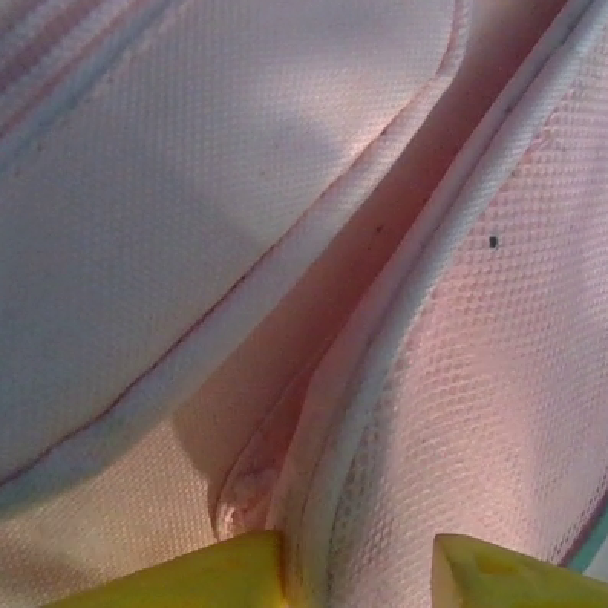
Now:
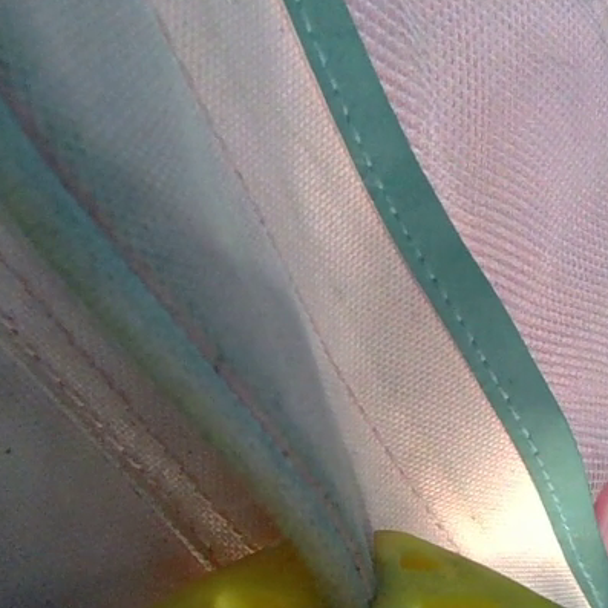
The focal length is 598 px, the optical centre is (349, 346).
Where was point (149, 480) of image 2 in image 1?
moved
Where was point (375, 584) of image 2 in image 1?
on the gripper
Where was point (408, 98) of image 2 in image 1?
out of view
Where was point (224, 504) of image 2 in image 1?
moved
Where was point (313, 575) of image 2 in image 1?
on the gripper
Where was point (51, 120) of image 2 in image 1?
out of view
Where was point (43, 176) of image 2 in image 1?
out of view
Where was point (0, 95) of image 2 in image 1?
out of view
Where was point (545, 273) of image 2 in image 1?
out of view
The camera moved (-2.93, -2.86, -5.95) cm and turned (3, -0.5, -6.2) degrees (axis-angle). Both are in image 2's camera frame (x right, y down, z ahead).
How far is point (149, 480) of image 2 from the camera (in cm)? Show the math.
In image 1: it moved, so can't triangulate
Depth by eye ≈ 8.1 cm
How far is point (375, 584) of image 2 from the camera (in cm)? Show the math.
In image 1: it moves with the camera, so can't triangulate
Depth by eye ≈ 7.3 cm
